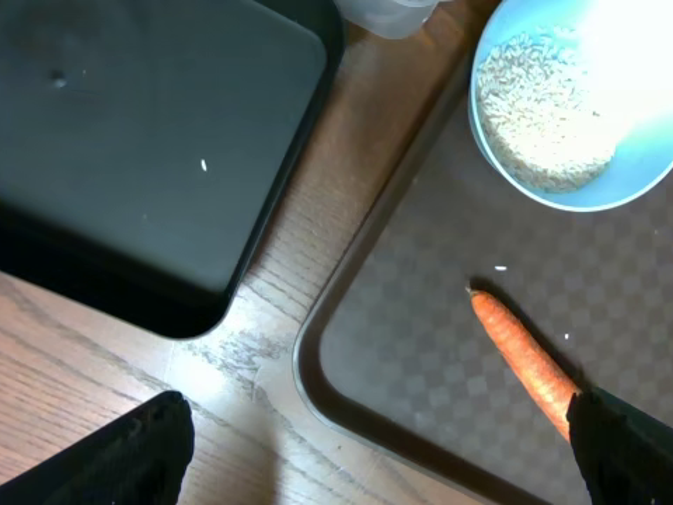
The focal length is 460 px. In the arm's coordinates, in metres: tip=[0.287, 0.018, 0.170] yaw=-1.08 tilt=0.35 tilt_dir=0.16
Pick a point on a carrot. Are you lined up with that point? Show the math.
Carrot: at (522, 357)
Where the gripper would land: (342, 272)
Gap right in the image ≈ 0.105 m
Gap up in the image ≈ -0.047 m
Image right, in the arm's axes = (cos(yaw), sin(yaw)) = (cos(-1.08), sin(-1.08)) = (0.471, -0.882)
Image up, in the arm's axes = (-sin(yaw), cos(yaw)) = (0.882, 0.471)
Move = gap right · image right + gap up · image up = 0.105 · (0.471, -0.882) + (-0.047) · (0.882, 0.471) = (0.008, -0.115) m
New position = tip + move = (0.287, 0.018) + (0.008, -0.115) = (0.295, -0.097) m
Distance to move = √(0.008² + (-0.115)²) = 0.115 m
Lined up (within 0.02 m)? 0.115 ≥ 0.02, so no
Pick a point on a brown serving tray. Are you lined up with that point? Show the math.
Brown serving tray: at (389, 281)
Where the gripper would land: (342, 272)
Gap right in the image ≈ 0.028 m
Gap up in the image ≈ -0.005 m
Image right, in the arm's axes = (cos(yaw), sin(yaw)) = (cos(-1.08), sin(-1.08)) = (0.471, -0.882)
Image up, in the arm's axes = (-sin(yaw), cos(yaw)) = (0.882, 0.471)
Move = gap right · image right + gap up · image up = 0.028 · (0.471, -0.882) + (-0.005) · (0.882, 0.471) = (0.009, -0.027) m
New position = tip + move = (0.287, 0.018) + (0.009, -0.027) = (0.296, -0.009) m
Distance to move = √(0.009² + (-0.027)²) = 0.028 m
Lined up (within 0.02 m)? 0.028 ≥ 0.02, so no
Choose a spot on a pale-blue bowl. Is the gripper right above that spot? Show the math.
Pale-blue bowl: at (585, 97)
Where the gripper would land: (342, 272)
Gap right in the image ≈ 0.137 m
Gap up in the image ≈ 0.103 m
Image right, in the arm's axes = (cos(yaw), sin(yaw)) = (cos(-1.08), sin(-1.08)) = (0.471, -0.882)
Image up, in the arm's axes = (-sin(yaw), cos(yaw)) = (0.882, 0.471)
Move = gap right · image right + gap up · image up = 0.137 · (0.471, -0.882) + 0.103 · (0.882, 0.471) = (0.155, -0.072) m
New position = tip + move = (0.287, 0.018) + (0.155, -0.072) = (0.442, -0.054) m
Distance to move = √(0.155² + (-0.072)²) = 0.171 m
Lined up (within 0.02 m)? 0.171 ≥ 0.02, so no
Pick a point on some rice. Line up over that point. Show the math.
Rice: at (541, 119)
Where the gripper would land: (342, 272)
Gap right in the image ≈ 0.109 m
Gap up in the image ≈ 0.089 m
Image right, in the arm's axes = (cos(yaw), sin(yaw)) = (cos(-1.08), sin(-1.08)) = (0.471, -0.882)
Image up, in the arm's axes = (-sin(yaw), cos(yaw)) = (0.882, 0.471)
Move = gap right · image right + gap up · image up = 0.109 · (0.471, -0.882) + 0.089 · (0.882, 0.471) = (0.130, -0.054) m
New position = tip + move = (0.287, 0.018) + (0.130, -0.054) = (0.417, -0.036) m
Distance to move = √(0.130² + (-0.054)²) = 0.141 m
Lined up to begin with (within 0.02 m)? 0.141 ≥ 0.02, so no
